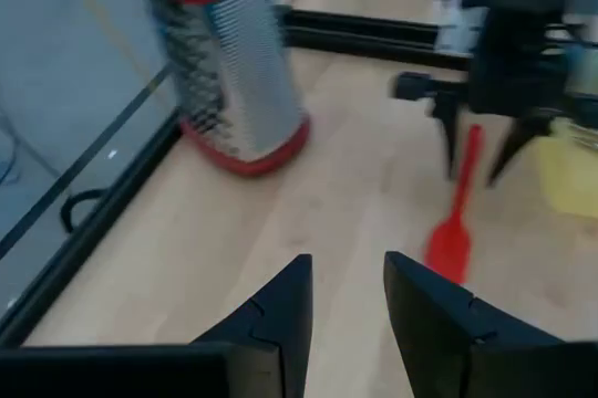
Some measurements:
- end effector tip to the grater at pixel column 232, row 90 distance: 260 mm
